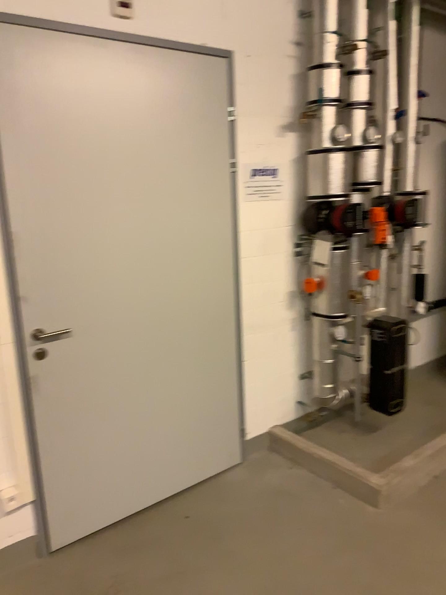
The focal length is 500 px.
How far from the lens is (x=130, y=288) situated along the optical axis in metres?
2.31

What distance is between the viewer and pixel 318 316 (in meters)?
2.92

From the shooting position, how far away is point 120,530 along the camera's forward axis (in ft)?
7.76

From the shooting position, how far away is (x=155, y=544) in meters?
2.26

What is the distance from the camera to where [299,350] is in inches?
124

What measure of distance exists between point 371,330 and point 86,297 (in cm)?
175

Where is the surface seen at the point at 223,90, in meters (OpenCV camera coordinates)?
(0.01, -1.01, 2.50)

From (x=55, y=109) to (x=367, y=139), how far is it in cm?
189

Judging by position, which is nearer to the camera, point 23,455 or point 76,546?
point 23,455

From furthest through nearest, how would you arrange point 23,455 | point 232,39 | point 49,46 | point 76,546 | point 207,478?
point 207,478, point 232,39, point 76,546, point 23,455, point 49,46

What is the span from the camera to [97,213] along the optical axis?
7.09ft

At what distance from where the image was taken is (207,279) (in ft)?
8.50

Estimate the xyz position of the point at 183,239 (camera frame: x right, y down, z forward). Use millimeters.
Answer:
(-191, -256, 2463)

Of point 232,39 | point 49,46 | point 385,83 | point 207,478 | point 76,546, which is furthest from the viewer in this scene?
point 385,83

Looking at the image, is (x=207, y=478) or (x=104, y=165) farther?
(x=207, y=478)

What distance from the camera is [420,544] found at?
2191 millimetres

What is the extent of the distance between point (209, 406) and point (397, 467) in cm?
103

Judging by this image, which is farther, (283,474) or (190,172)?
(283,474)

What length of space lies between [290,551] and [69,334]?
1.36m

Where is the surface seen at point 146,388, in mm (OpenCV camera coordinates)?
(-373, 479, 2443)

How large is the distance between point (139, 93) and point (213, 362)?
140 cm

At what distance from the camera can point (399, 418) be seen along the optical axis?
340 cm

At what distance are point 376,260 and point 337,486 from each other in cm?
151
